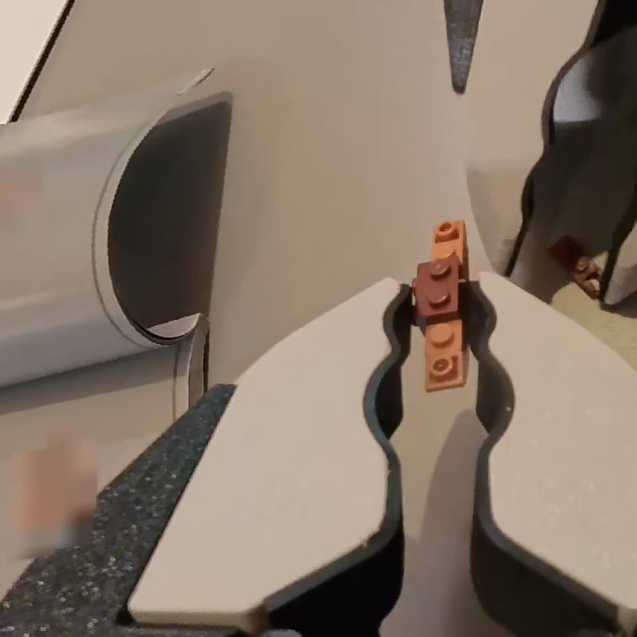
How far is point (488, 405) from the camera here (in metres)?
0.10

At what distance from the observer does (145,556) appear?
0.07 metres

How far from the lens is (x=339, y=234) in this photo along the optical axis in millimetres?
233

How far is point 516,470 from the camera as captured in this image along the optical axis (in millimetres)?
75

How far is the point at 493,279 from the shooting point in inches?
4.60

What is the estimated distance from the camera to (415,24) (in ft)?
0.85

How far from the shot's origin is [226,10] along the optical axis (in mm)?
326

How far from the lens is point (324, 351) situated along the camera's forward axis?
0.341 ft
